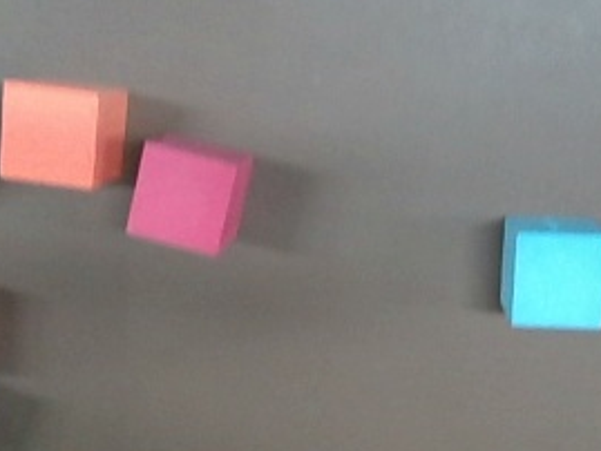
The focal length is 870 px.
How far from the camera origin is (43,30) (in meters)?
0.59

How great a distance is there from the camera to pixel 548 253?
52.8 cm

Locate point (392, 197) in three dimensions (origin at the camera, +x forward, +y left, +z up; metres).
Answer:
(0.589, -0.063, 0.019)

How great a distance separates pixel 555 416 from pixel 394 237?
17.5 cm

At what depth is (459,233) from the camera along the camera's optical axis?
0.59 metres

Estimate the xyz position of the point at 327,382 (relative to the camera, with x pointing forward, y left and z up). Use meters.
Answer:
(0.621, -0.020, -0.112)

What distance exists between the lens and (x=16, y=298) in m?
0.64

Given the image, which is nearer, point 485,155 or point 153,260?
point 485,155

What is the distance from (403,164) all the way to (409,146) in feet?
0.04

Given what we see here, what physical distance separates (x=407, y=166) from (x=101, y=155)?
0.651ft

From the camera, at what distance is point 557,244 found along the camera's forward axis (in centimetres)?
52.7

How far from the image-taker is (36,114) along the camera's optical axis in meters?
0.54

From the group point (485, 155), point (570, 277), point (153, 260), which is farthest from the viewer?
point (153, 260)

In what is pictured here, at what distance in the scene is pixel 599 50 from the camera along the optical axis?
21.79 inches

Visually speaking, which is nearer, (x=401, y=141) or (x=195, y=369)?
(x=401, y=141)

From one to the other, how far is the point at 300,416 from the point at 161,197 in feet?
0.64

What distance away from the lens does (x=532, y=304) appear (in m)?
0.54

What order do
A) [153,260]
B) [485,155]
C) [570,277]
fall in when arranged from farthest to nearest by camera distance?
1. [153,260]
2. [485,155]
3. [570,277]

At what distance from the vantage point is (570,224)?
1.852 feet

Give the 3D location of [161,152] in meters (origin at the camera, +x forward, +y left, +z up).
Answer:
(0.539, 0.083, 0.044)

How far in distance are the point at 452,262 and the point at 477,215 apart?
37 millimetres

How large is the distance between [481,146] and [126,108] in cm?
24.1
